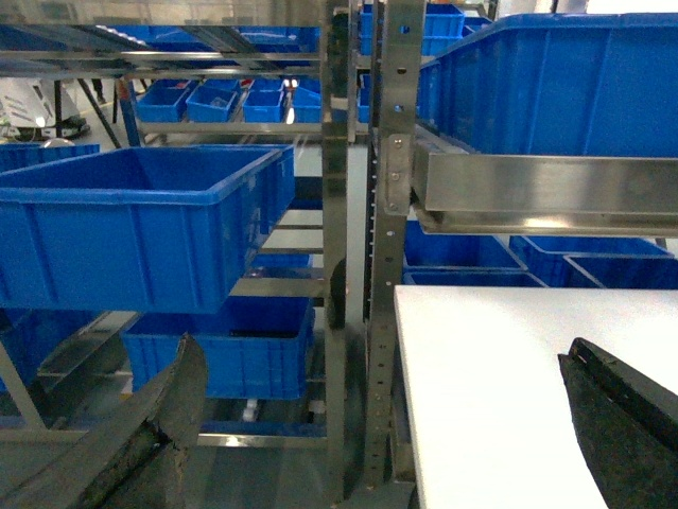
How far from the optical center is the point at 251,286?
73.4 cm

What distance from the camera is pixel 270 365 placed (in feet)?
3.242

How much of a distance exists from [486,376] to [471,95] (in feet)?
1.406

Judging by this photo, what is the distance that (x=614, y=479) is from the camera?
7.8 cm

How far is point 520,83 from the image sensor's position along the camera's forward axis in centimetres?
49.8

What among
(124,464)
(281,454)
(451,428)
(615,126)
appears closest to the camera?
(124,464)

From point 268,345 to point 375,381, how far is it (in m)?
0.257

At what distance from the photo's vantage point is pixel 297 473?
3.713 ft

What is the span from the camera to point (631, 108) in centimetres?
49.9

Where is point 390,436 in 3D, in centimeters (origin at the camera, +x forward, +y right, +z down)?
(89.8, 11.1, 38.8)

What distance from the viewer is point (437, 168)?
0.530 m

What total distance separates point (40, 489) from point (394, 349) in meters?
0.790

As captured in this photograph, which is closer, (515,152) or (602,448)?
(602,448)

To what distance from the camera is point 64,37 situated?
28.18 inches

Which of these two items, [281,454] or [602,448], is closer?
[602,448]

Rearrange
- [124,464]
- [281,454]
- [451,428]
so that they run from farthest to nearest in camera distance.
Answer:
[281,454] → [451,428] → [124,464]

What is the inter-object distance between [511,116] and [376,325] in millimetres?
439

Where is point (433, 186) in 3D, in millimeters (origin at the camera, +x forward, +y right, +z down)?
(539, 119, -86)

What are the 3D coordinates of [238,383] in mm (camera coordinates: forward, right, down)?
(1014, -239, 307)

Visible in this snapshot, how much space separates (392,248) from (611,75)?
15.15 inches

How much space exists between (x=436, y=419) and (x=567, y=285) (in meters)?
1.066

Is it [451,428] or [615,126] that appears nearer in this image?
[451,428]

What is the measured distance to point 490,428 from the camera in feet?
1.297
